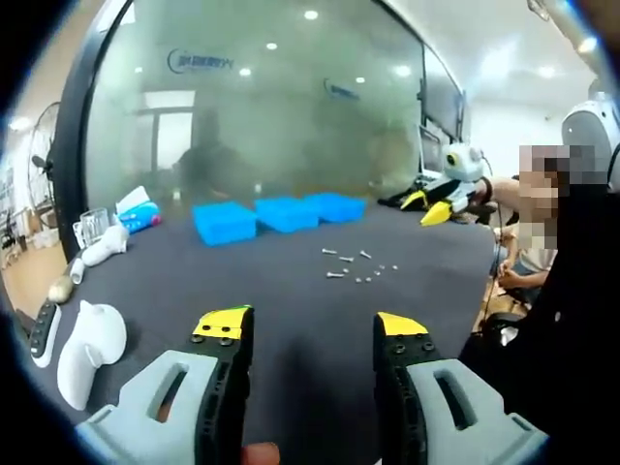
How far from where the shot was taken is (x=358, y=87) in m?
0.875

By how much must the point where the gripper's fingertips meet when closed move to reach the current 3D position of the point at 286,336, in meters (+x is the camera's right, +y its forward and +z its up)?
(-0.031, 0.079, -0.070)

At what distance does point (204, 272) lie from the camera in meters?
0.315

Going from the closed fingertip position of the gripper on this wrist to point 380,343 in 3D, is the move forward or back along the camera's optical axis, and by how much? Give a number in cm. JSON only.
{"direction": "back", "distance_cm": 4.3}

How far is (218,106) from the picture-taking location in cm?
54.4

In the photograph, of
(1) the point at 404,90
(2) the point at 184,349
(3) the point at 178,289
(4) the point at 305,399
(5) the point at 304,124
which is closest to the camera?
(2) the point at 184,349

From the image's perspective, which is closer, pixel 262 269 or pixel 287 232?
pixel 262 269

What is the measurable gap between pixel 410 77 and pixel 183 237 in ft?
5.645

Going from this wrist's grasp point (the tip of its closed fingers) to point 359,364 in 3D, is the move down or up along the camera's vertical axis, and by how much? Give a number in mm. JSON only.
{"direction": "down", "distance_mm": 78}

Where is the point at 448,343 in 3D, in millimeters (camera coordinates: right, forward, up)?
(141, 161, -124)

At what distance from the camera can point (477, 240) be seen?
1.537 ft

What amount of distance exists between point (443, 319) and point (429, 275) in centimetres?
12.6

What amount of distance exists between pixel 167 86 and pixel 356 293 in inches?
31.26

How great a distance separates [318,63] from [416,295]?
3.179 feet

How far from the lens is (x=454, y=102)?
2.904 feet

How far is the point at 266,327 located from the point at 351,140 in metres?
0.905

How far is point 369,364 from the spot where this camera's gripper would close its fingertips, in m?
0.099

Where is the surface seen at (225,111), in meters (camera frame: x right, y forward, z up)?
(-0.308, 0.564, 0.391)

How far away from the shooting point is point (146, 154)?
1.440 feet

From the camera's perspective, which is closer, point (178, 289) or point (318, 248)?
point (178, 289)

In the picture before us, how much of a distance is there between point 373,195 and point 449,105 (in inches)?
28.36

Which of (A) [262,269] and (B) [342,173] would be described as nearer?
(A) [262,269]

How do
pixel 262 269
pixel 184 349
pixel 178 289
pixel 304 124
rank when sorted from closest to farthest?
pixel 184 349, pixel 178 289, pixel 262 269, pixel 304 124

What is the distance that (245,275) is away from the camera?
1.092ft

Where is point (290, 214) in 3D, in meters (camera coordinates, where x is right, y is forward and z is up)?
(-0.062, 0.483, 0.031)

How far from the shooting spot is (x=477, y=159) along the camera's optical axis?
300 mm

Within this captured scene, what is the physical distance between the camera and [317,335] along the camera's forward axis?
20.5cm
